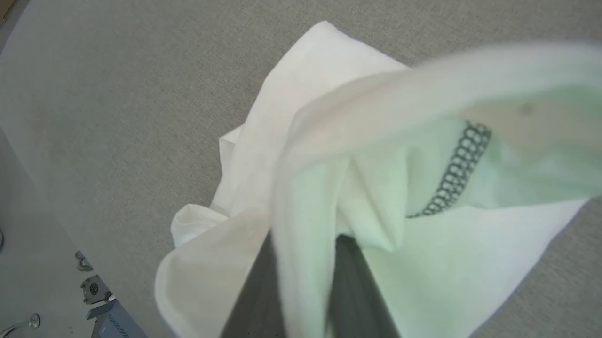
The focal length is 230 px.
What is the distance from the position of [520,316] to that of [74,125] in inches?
14.61

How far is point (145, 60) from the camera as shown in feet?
0.658

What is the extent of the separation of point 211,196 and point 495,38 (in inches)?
8.55

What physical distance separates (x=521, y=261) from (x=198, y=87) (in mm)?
244

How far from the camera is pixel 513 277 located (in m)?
0.127

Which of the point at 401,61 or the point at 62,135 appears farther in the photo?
the point at 62,135

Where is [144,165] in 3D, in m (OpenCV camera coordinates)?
(-0.127, -0.002, 0.185)

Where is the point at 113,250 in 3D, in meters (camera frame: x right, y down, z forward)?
(-0.156, 0.069, 0.186)

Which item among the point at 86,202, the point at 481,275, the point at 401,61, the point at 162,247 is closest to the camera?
the point at 481,275

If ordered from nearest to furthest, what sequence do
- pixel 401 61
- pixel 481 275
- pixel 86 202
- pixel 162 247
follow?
1. pixel 481 275
2. pixel 401 61
3. pixel 162 247
4. pixel 86 202

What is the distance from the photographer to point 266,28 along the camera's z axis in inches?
6.97

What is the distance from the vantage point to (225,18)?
7.40 inches

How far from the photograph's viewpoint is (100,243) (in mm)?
191

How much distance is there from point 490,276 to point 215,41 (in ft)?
0.820

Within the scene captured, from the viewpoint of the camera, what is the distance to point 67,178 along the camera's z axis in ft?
0.694

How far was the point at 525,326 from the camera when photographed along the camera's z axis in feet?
0.379

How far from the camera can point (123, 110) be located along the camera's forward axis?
19.9 cm

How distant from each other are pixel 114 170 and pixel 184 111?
0.083 metres

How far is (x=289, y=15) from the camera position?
0.574 feet

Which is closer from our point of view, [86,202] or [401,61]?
[401,61]

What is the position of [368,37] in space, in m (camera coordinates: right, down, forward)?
(0.047, -0.090, 0.159)

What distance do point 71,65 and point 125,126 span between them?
0.118 m

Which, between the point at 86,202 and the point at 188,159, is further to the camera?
the point at 86,202
